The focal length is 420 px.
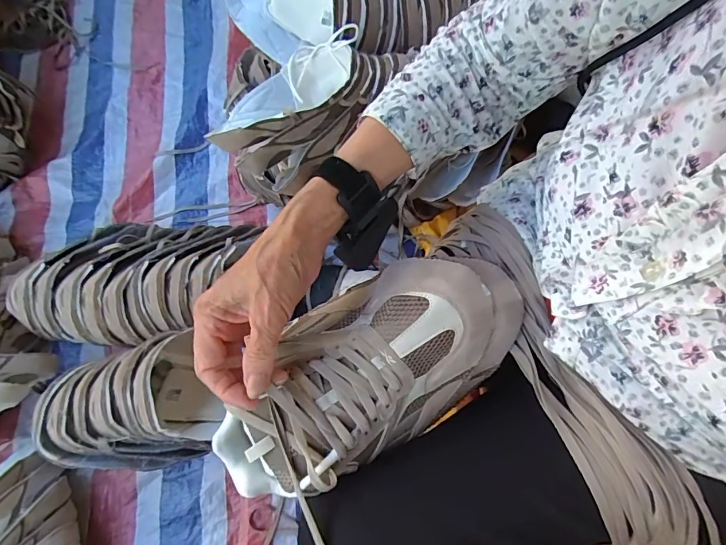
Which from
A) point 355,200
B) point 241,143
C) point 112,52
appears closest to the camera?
point 355,200

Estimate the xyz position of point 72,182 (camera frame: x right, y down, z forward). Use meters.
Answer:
(-0.672, -0.209, 0.972)

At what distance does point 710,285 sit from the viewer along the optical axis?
0.716ft

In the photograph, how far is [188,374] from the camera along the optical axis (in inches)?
28.46

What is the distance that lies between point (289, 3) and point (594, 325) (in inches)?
29.22

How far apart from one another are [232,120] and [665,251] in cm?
62.9

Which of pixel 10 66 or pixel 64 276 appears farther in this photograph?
pixel 10 66

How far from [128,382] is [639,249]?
0.66 m

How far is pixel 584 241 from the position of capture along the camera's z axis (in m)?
0.28

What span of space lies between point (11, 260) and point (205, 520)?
2.180 ft

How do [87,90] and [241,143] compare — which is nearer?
[241,143]

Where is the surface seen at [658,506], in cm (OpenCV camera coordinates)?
(22.2, 17.6, 31.6)

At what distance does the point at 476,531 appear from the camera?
323mm

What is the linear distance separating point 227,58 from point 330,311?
35.42 inches

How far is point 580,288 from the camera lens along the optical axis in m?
0.28

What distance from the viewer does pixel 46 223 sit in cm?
94.5

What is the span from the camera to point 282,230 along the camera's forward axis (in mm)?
304

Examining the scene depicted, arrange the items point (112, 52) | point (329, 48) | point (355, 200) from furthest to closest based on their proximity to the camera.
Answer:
point (112, 52)
point (329, 48)
point (355, 200)

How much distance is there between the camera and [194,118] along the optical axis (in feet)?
3.17

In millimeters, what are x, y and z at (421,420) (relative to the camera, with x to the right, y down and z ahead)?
(50, 128, 364)

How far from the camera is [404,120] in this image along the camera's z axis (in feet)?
1.08

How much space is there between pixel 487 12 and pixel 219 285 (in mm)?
286

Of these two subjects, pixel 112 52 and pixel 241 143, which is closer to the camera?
pixel 241 143
